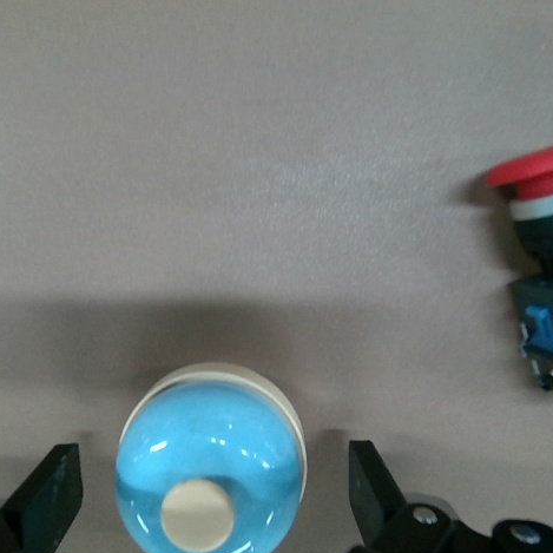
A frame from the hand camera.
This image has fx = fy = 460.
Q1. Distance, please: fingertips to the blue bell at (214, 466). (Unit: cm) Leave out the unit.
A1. 3.7

